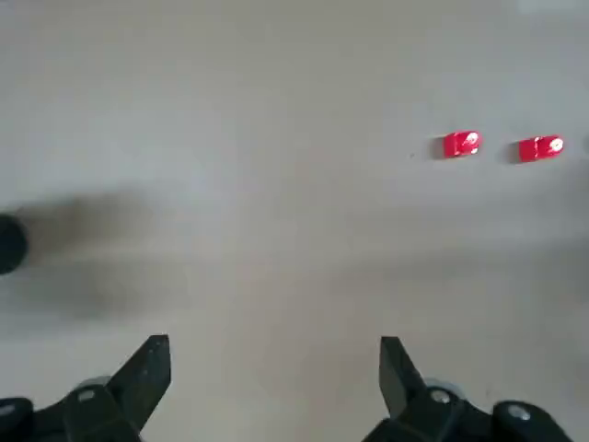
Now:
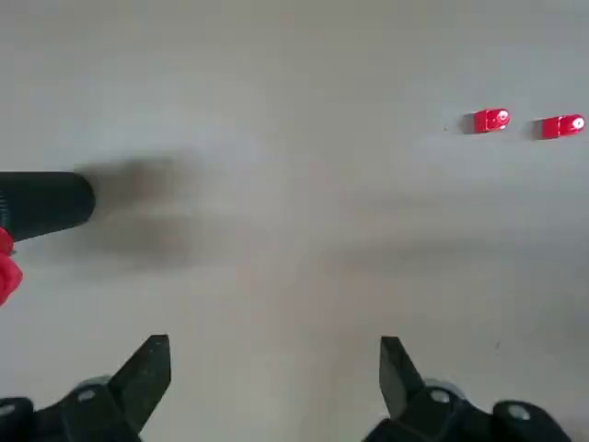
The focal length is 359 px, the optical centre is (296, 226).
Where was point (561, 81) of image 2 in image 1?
[534, 100]
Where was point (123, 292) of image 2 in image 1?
[61, 346]
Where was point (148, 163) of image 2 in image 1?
[87, 201]
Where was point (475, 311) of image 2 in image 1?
[459, 356]
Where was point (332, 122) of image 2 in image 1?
[289, 151]
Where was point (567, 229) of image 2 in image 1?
[555, 260]
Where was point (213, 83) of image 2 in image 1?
[157, 113]
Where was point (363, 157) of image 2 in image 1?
[324, 187]
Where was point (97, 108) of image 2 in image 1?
[30, 143]
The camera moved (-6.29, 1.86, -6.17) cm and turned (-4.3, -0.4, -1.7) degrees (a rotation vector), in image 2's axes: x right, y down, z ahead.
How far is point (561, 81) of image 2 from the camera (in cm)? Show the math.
Match in image 1: (534, 100)
Lens distortion: small
Corrected for the turn = (534, 100) rotated by (4.3, 0.4, 1.7) degrees = (549, 76)
Shift in x = 549 - 561 = -12 px
Pixels from centre = 549 - 296 = 253 px
Depth = (focal length * move right - pixels from centre * move ahead) / shift = (359 * (-6.29) - 253 * (-6.17)) / (-12) = (-2258.11 - (-1561.01)) / (-12) = -697.1 / (-12) = 58.1 cm
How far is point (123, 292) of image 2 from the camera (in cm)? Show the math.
Match in image 1: (61, 346)
Lens distortion: small
Corrected for the turn = (61, 346) rotated by (4.3, 0.4, 1.7) degrees = (66, 310)
Shift in x = 66 - 123 = -57 px
Pixels from centre = 66 - 296 = -230 px
Depth = (focal length * move right - pixels from centre * move ahead) / shift = (359 * (-6.29) - (-230) * (-6.17)) / (-57) = (-2258.11 - 1419.1) / (-57) = -3677.21 / (-57) = 64.5 cm
